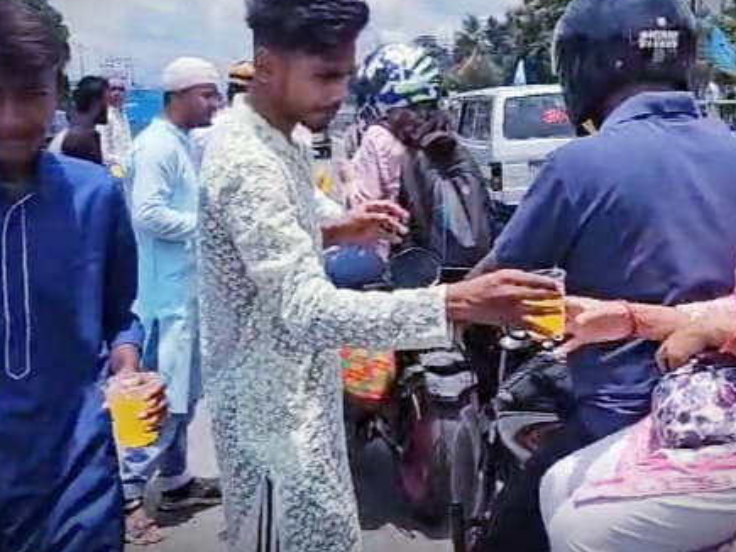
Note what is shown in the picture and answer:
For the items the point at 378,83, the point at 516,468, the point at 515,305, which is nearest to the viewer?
the point at 515,305

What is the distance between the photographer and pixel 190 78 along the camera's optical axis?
3539 mm

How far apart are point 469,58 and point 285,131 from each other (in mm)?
1974

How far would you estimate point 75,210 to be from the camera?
1.67 metres

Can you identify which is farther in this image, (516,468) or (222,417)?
(516,468)

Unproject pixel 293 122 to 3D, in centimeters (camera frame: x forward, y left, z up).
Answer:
(167, 13, 26)

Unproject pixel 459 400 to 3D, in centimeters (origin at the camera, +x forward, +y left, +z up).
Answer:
(288, -27, -36)

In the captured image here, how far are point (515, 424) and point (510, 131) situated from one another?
6.75 m

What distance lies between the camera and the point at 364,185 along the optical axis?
3253mm

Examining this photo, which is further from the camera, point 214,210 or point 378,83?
point 378,83

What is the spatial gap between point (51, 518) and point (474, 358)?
155 cm

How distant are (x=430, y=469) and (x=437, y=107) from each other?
3.99 ft

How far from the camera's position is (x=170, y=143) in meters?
3.57

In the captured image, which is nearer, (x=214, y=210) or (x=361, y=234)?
(x=214, y=210)

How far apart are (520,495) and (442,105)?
174cm

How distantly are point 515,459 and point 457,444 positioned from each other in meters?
0.68

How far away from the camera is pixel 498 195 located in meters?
7.79

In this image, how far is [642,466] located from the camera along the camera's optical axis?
1615 mm

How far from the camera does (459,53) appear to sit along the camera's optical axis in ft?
10.4

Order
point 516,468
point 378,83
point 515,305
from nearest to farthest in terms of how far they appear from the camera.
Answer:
point 515,305, point 516,468, point 378,83

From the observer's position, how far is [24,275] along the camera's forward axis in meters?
1.62

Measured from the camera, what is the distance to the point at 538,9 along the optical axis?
2.53 meters

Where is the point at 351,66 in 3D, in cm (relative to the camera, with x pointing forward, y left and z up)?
(165, 3, 35)
